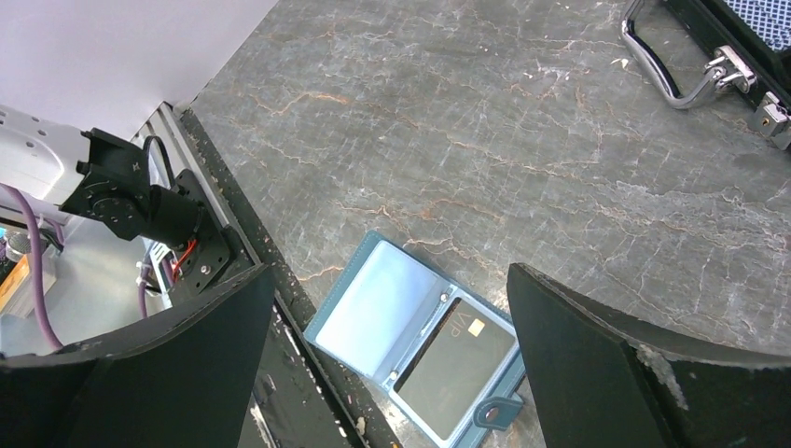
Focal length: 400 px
If a printed copy of the photo were rotated by 180 degrees once, where would the chromed metal handle be, left or right? left
A robot computes the horizontal offset from the black credit card @ x=465, y=349 to the chromed metal handle in image pixels, with x increasing rightward. Is that offset positive or negative? positive
Relative to the gripper in the camera image, which side does the black credit card @ x=465, y=349 occupy, left or right? right
If fog creeps into the image from the top edge, which of the black credit card @ x=465, y=349 or the chromed metal handle is swallowed first? the chromed metal handle
